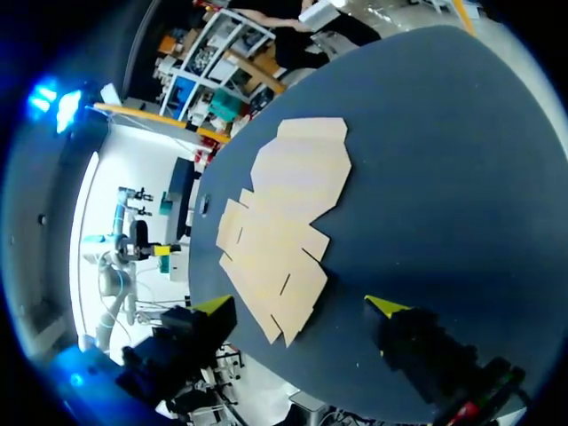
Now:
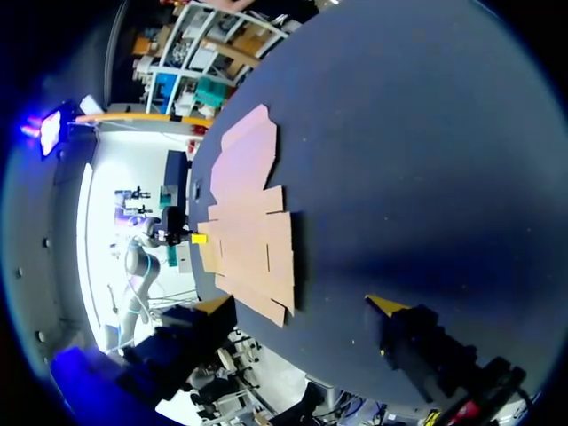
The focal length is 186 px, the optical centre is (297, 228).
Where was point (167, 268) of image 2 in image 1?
[158, 274]
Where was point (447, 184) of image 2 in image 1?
[450, 237]
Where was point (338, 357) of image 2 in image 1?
[340, 377]
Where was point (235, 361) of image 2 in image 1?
[216, 375]
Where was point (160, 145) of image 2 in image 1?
[169, 149]
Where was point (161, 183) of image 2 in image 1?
[165, 188]
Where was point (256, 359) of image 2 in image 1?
[238, 377]
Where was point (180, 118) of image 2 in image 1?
[192, 126]
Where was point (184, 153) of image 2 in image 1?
[192, 163]
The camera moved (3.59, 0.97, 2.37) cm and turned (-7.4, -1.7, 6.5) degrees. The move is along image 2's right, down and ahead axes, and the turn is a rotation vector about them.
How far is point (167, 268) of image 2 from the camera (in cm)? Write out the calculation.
Match in image 1: (158, 274)
Lens distortion: too large to triangulate
Estimated depth ≈ 248.3 cm
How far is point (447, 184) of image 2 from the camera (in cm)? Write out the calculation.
Match in image 1: (450, 237)
Lens distortion: too large to triangulate
Estimated depth ≈ 11.3 cm
